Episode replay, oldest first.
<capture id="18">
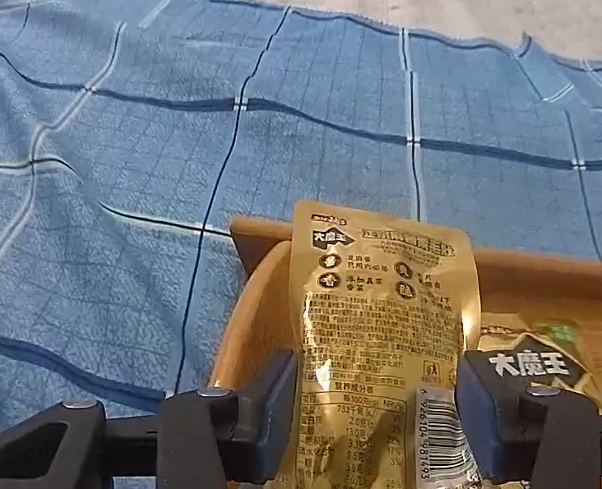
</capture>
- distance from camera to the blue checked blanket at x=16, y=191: 29 cm.
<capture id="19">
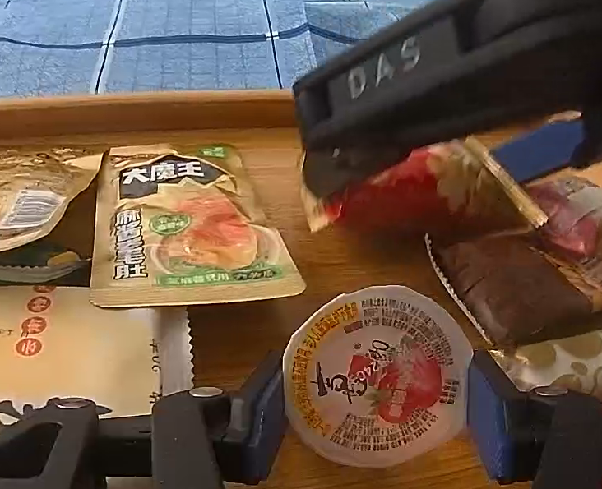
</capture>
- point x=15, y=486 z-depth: 7 cm.
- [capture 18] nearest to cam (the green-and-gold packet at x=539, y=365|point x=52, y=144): The green-and-gold packet at x=539, y=365.
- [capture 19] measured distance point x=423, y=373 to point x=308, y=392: 3 cm.
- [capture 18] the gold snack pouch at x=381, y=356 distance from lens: 16 cm.
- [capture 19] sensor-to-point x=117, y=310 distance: 16 cm.
